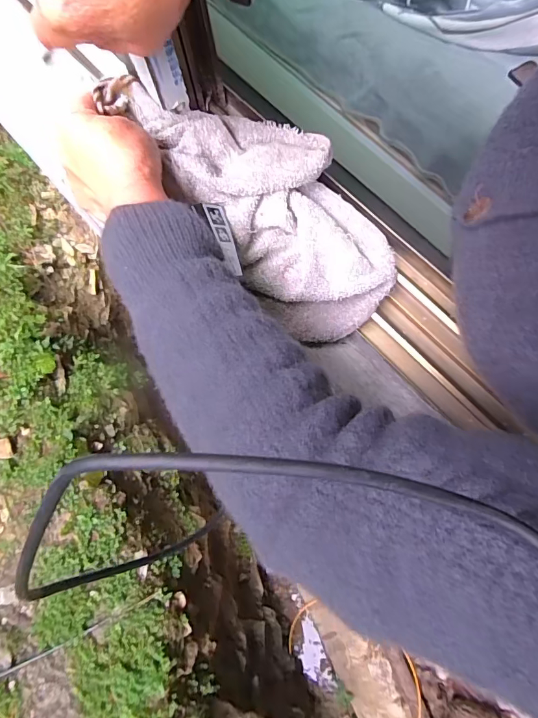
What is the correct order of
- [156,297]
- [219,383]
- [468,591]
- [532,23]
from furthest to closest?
[532,23] → [156,297] → [219,383] → [468,591]

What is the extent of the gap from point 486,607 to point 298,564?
0.071m

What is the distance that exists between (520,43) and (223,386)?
1161 millimetres

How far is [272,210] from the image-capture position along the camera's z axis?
309 mm

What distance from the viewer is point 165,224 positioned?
242mm

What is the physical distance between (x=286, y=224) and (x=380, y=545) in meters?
0.233

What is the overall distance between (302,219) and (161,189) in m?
0.105

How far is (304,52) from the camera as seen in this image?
1045 millimetres

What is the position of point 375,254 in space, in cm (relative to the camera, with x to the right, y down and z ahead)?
(8.3, -8.3, 31.3)

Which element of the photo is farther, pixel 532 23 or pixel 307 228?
pixel 532 23

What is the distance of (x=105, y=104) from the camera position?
1.039 feet

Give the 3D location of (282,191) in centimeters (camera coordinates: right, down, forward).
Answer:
(1.0, -12.8, 30.1)

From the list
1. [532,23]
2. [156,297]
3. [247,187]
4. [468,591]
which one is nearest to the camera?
[468,591]

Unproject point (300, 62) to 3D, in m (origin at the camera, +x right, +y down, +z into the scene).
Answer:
(0.087, -0.834, 1.080)

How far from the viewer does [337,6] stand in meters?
0.965

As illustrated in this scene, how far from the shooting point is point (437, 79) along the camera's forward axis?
35.45 inches

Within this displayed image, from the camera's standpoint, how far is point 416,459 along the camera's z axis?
0.167 meters

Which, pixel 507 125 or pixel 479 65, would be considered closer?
pixel 507 125

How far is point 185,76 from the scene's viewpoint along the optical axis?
31.3 centimetres

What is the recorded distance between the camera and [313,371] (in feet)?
0.722

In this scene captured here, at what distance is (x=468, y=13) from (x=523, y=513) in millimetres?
1155

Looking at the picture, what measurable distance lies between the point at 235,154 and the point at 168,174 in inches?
2.32

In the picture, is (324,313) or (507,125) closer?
(507,125)
